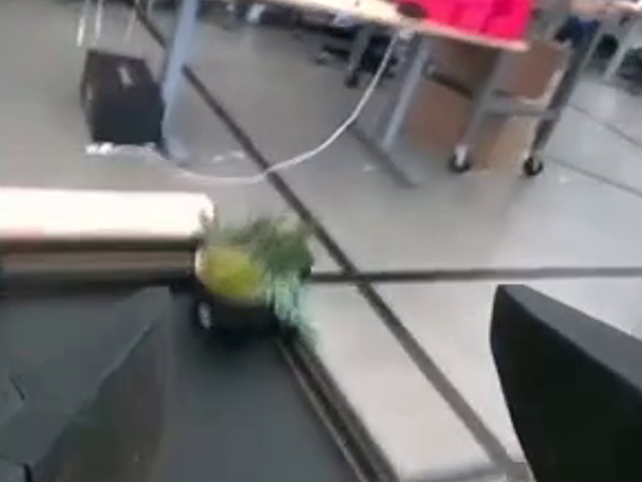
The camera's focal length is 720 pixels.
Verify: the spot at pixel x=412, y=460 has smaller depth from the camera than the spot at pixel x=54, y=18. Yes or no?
yes
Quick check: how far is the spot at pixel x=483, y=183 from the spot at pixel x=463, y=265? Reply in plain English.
The vector from the spot at pixel x=483, y=183 to the spot at pixel x=463, y=265 has a length of 0.97 m.
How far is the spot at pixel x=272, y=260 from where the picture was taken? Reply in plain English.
From the lens, the spot at pixel x=272, y=260 is about 0.73 m away.
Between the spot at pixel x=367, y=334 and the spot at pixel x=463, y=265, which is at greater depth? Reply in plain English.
When the spot at pixel x=367, y=334 and the spot at pixel x=463, y=265 are compared by camera distance, the farther is the spot at pixel x=463, y=265.
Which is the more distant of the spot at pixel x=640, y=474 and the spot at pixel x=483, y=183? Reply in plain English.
Between the spot at pixel x=640, y=474 and the spot at pixel x=483, y=183, the more distant from the lens is the spot at pixel x=483, y=183.
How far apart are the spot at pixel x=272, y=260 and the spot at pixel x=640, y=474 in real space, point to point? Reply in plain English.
The distance from the spot at pixel x=272, y=260 to the spot at pixel x=640, y=474 is 0.66 m.
